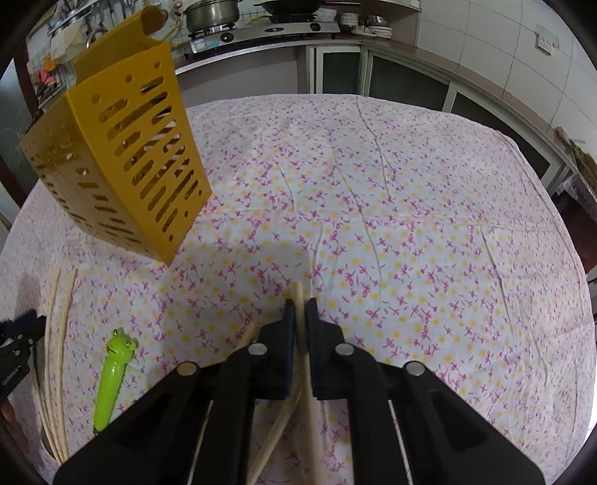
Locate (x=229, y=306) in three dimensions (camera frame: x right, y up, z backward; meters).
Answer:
(-0.041, -0.036, -0.128)

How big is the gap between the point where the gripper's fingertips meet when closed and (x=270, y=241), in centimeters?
4.8

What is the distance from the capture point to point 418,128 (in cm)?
23.2

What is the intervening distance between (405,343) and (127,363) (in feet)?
0.571

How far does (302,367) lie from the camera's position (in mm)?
107

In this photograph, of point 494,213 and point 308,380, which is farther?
point 494,213

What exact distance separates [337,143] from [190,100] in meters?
0.829

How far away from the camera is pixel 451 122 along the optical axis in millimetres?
253

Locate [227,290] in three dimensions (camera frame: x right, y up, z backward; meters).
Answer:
(-0.043, -0.028, -0.133)

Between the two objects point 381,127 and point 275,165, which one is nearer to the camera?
point 275,165

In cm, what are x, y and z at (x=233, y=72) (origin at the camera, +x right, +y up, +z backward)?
(-27.0, 71.0, -72.7)

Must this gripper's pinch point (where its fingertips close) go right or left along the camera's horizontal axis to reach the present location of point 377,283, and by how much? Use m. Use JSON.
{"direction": "right", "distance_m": 0.046}

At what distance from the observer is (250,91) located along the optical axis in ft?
2.766

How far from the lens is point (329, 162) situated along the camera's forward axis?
0.193m

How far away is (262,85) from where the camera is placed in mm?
851

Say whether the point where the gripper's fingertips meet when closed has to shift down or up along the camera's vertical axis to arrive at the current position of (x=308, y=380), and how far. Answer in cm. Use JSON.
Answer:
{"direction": "down", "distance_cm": 3.3}

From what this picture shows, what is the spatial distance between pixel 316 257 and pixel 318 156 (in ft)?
0.346

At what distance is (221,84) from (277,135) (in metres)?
0.812

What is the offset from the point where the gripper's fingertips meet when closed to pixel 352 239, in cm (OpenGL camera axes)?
(3.5, 4.0, -2.0)

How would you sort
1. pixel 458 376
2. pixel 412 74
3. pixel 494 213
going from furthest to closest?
pixel 412 74 > pixel 494 213 > pixel 458 376

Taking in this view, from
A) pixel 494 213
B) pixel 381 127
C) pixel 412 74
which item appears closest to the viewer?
pixel 494 213

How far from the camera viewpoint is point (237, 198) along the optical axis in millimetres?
173

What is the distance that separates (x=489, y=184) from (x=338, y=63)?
3.524 ft

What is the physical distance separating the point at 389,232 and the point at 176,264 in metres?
0.150

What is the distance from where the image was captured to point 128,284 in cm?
13.4

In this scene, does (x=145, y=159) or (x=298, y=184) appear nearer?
(x=145, y=159)

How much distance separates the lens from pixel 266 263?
0.142 meters
